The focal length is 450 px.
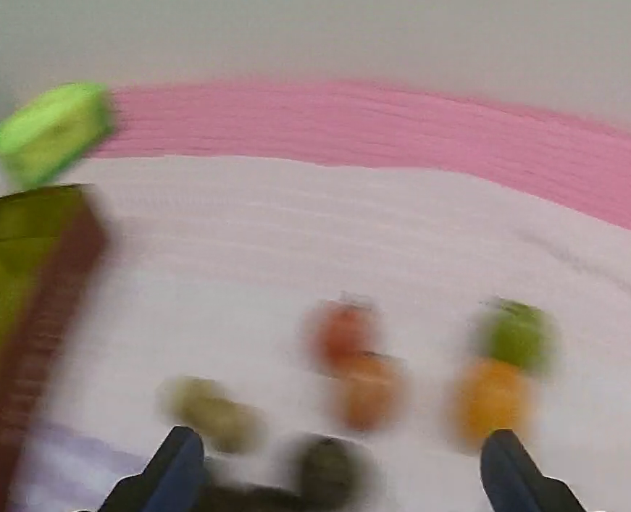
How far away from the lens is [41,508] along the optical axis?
17.6 centimetres

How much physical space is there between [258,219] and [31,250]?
19.7 cm

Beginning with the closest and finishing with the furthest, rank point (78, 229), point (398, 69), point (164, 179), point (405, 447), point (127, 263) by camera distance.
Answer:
point (405, 447)
point (78, 229)
point (127, 263)
point (164, 179)
point (398, 69)

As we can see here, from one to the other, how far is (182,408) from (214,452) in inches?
1.04

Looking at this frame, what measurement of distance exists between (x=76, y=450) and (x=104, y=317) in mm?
91

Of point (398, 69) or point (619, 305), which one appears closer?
point (619, 305)

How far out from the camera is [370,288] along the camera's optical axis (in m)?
0.26

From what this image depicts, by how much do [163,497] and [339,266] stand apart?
0.664ft

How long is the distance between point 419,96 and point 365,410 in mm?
334

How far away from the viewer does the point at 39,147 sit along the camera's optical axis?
36.8 cm

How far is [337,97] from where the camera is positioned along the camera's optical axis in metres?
0.43

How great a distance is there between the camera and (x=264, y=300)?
0.852ft

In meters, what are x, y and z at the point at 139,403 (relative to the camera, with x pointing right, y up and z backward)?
(-0.096, -0.076, -0.218)

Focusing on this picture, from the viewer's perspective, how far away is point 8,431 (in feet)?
0.58

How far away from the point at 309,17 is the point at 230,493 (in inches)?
16.61

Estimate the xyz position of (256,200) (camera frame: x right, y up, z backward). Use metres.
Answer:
(-0.044, 0.041, -0.327)

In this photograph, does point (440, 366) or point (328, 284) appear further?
point (328, 284)

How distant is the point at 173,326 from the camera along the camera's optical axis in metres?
0.25

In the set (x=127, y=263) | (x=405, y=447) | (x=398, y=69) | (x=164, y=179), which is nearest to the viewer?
(x=405, y=447)

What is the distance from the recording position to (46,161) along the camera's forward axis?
0.38 m

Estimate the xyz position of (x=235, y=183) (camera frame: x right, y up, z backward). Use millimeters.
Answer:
(-63, 57, -345)

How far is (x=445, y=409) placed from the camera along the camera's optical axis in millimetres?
201

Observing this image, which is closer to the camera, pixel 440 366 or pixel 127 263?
pixel 440 366
